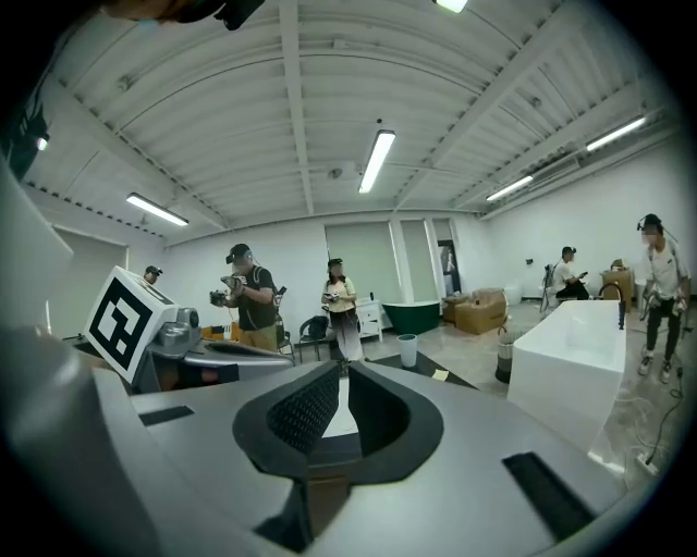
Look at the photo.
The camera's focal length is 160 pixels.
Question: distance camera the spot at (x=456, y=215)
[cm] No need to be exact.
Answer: 391 cm

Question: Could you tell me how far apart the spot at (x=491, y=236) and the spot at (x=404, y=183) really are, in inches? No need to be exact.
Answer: 135 in

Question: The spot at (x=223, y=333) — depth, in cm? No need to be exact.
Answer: 287 cm

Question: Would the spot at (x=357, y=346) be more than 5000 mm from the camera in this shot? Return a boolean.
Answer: false

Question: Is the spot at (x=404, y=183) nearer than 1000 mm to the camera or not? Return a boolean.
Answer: false

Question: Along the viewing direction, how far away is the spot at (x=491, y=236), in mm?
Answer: 3882 mm

